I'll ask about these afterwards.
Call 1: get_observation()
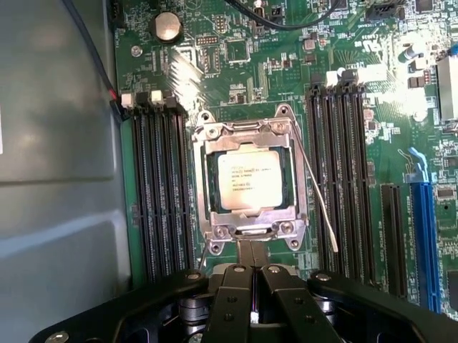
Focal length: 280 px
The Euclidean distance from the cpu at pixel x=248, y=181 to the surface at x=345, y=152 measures 70 mm.
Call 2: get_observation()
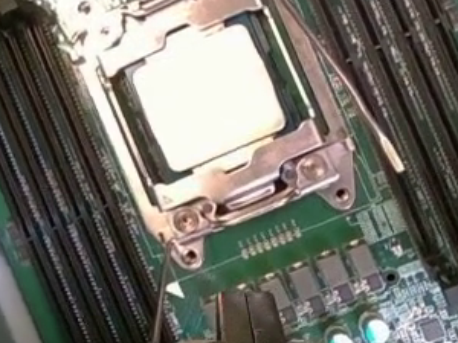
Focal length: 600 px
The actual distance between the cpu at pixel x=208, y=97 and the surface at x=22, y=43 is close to 70 mm.
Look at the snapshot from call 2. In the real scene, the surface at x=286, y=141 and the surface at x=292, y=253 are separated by 40 mm, point to point.
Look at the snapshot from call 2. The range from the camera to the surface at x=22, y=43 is 208 mm.
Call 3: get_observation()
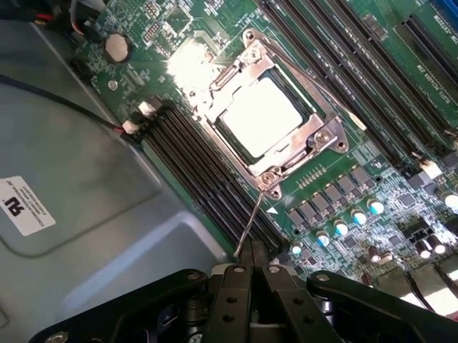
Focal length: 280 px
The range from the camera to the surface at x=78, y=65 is 220 mm.
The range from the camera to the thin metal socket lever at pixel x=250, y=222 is 212 mm.
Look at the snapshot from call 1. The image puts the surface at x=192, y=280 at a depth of 103 mm.
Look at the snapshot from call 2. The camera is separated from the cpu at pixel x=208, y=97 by 198 mm.
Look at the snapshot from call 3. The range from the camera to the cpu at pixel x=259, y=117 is 187 mm.
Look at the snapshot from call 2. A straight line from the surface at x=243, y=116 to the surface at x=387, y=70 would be 49 mm long.
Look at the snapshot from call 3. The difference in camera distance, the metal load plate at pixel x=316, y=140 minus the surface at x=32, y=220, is 52 mm.
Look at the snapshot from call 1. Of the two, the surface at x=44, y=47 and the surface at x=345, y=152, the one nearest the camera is the surface at x=44, y=47.
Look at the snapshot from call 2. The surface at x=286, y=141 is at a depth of 195 mm.
